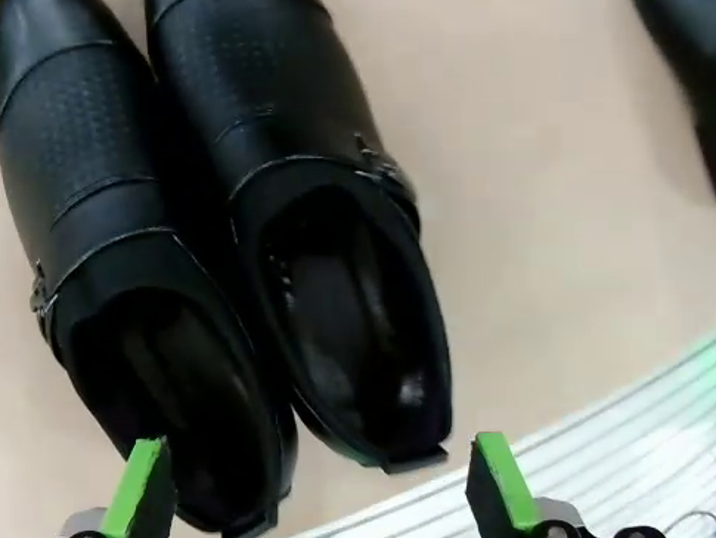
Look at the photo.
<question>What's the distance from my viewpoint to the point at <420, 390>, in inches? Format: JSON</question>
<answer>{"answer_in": 7}</answer>
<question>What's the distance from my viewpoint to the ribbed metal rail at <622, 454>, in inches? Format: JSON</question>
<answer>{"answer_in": 20}</answer>
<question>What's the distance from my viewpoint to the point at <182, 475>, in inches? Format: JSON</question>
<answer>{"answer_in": 7}</answer>
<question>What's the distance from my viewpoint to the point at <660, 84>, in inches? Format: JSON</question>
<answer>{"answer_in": 12}</answer>
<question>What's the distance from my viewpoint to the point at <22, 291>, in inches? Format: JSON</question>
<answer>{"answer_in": 9}</answer>
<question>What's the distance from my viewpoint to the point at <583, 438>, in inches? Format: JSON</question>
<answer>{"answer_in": 20}</answer>
